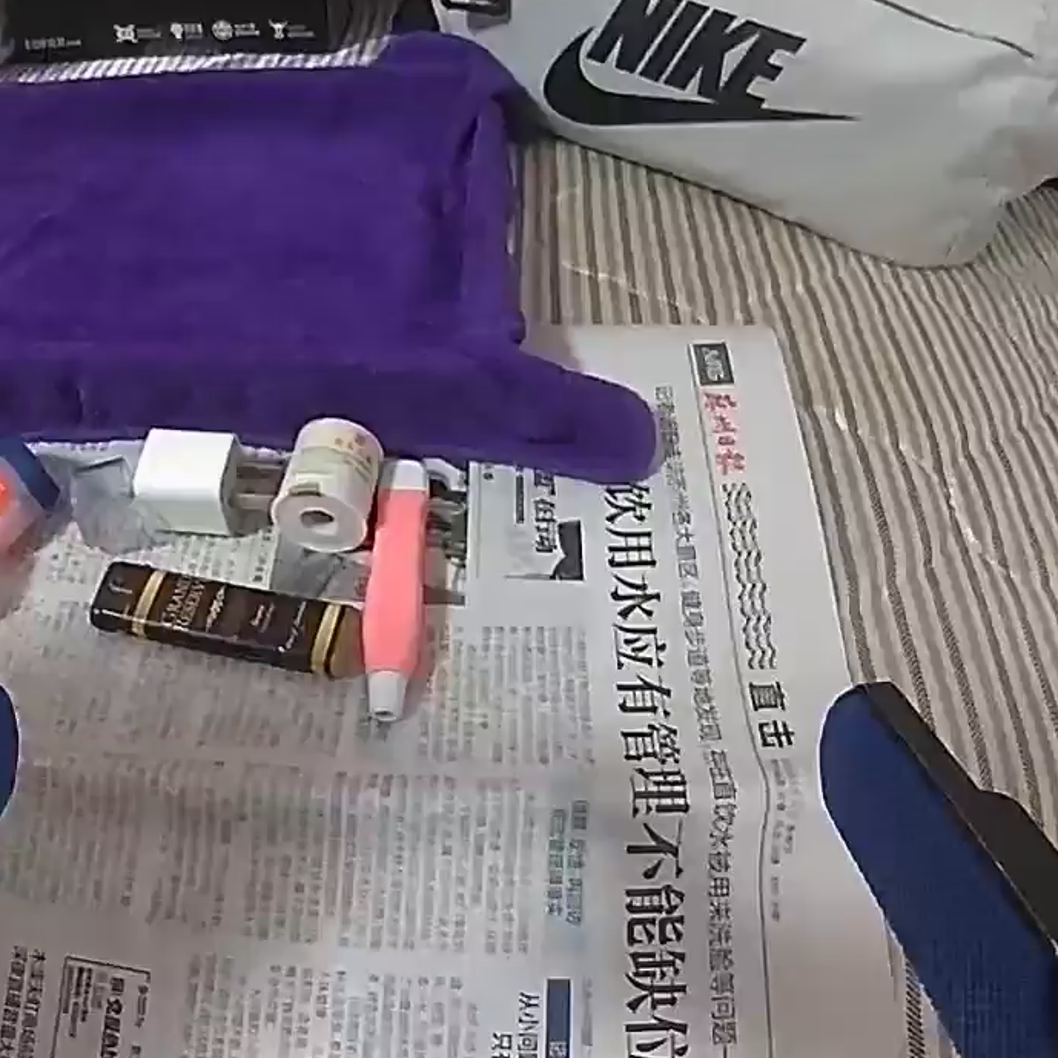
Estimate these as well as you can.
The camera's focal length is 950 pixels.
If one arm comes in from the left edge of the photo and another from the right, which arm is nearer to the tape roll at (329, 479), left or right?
Left

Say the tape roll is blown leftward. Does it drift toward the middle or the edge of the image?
The edge

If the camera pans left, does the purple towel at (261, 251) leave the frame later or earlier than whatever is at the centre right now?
Later

